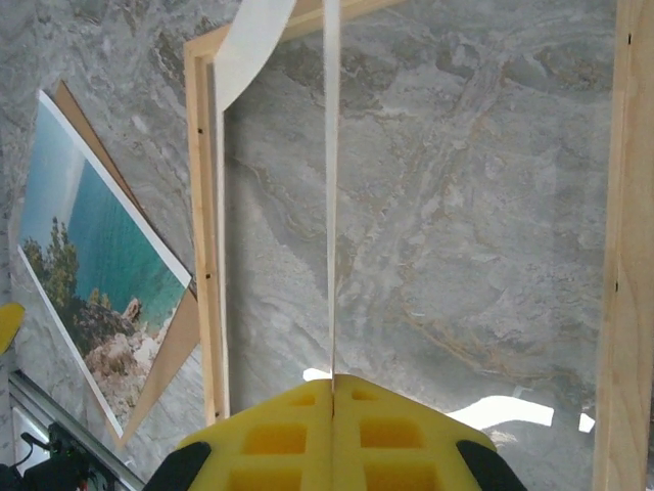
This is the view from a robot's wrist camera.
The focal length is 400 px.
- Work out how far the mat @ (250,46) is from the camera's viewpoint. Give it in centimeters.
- 31.8 cm
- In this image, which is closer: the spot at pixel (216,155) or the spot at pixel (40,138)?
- the spot at pixel (216,155)
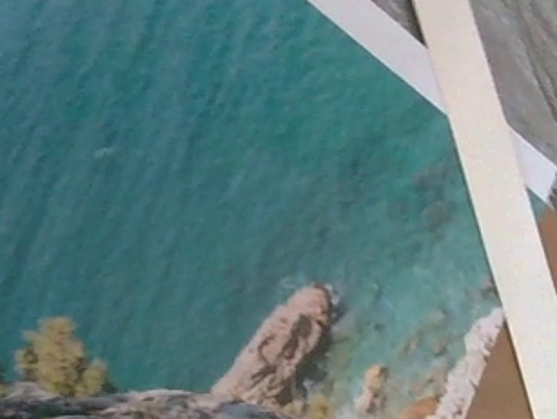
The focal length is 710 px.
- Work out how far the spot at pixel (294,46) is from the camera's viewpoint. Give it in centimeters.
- 22.2 cm
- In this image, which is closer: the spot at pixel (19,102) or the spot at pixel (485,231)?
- the spot at pixel (19,102)
